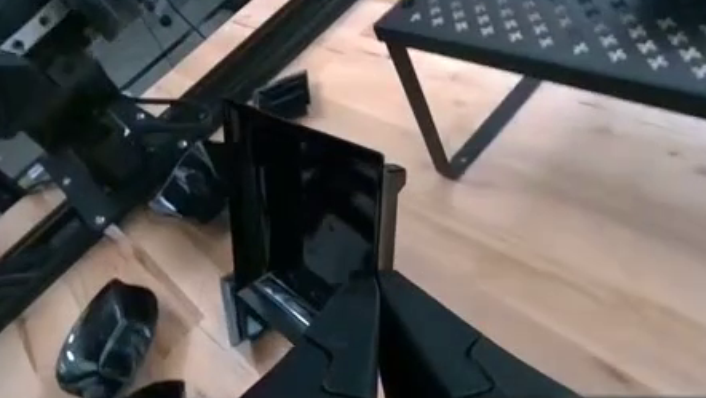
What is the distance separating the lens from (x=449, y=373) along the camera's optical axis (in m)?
0.064

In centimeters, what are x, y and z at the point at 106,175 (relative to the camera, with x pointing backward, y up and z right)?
(-49.0, 2.3, -23.9)

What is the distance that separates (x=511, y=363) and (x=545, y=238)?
285 millimetres

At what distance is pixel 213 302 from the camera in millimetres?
397

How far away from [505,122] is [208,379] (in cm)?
29.0

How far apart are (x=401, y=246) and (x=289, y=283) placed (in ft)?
0.766

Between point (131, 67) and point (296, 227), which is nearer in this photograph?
point (296, 227)

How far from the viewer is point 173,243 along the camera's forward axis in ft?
1.501

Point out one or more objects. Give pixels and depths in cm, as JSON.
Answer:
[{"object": "square black mini plate", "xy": [304, 224], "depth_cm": 13.1}]

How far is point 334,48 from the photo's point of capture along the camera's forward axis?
1.852 feet

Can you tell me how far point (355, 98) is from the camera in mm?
496

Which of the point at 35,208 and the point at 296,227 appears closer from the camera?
the point at 296,227

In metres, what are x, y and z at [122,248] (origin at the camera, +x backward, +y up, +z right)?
(-0.481, -0.047, -0.219)

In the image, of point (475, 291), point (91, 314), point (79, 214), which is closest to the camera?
point (475, 291)

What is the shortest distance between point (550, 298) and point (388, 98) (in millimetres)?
242

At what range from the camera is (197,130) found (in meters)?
0.528

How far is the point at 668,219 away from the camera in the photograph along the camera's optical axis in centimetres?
31.1

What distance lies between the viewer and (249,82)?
1.850 ft
